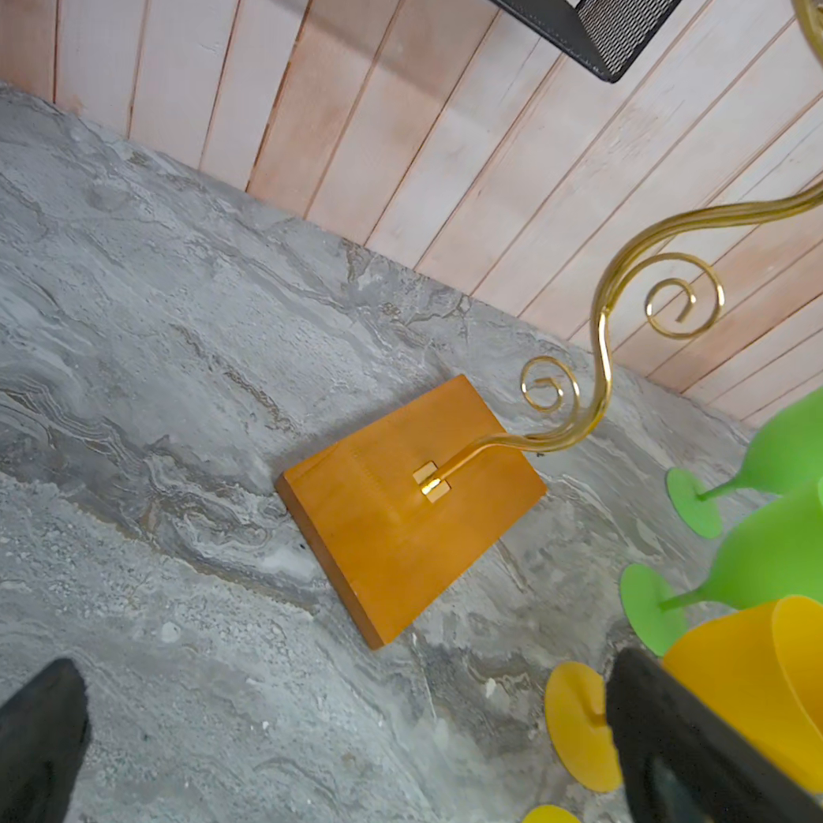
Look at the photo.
[request] Identify whether the yellow disc at 574,692 is left or right of the gripper in the image.
[reply] right
[request] how far ahead of the gripper tips is the yellow disc at 574,692 along its axis
[reply] 177 mm
